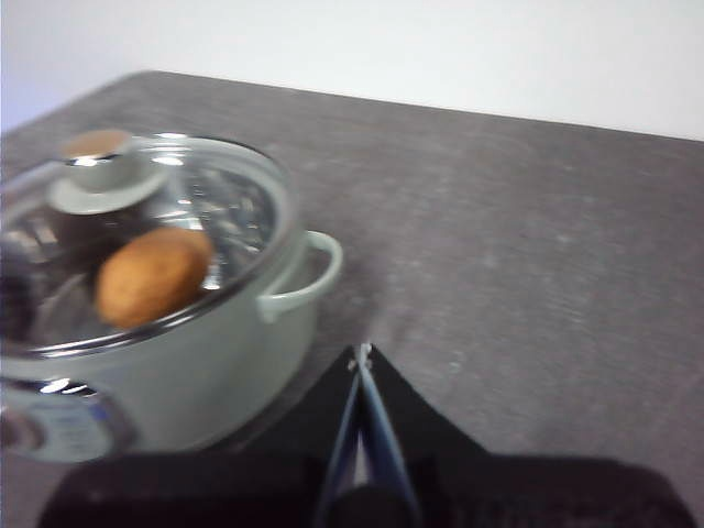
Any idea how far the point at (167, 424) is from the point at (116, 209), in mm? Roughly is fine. 135
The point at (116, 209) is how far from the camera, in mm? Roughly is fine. 306
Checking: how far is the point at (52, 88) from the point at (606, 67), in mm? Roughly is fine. 1117
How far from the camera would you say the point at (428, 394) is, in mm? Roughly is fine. 384
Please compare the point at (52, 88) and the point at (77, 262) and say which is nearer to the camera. point at (77, 262)
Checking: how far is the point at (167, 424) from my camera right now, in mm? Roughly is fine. 305
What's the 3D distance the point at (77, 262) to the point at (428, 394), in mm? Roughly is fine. 309
